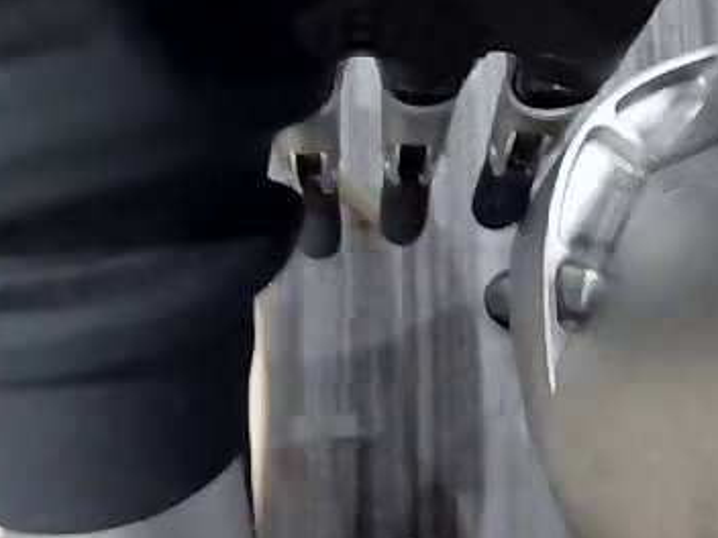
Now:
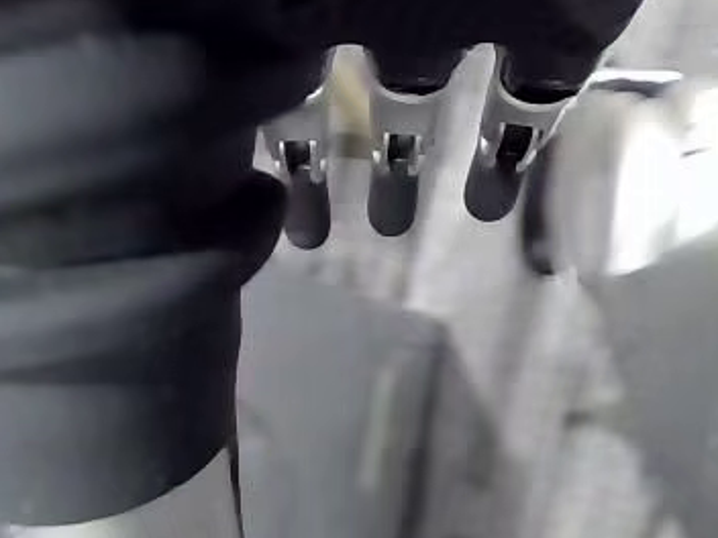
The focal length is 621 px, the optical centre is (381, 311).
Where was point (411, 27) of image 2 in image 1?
on the gripper
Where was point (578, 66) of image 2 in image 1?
on the gripper
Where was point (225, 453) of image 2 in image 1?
on the gripper
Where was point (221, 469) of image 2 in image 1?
on the gripper
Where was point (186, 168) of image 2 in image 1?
on the gripper
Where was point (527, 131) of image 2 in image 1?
on the gripper
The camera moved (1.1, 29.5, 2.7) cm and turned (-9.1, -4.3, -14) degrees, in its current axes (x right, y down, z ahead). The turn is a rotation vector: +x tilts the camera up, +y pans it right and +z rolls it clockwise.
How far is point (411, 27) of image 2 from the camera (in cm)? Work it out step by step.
Same point in image 1: it moves with the camera, so can't triangulate
Estimated depth ~ 8.2 cm
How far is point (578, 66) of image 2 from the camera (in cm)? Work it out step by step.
Same point in image 1: it moves with the camera, so can't triangulate
Estimated depth ~ 10.8 cm
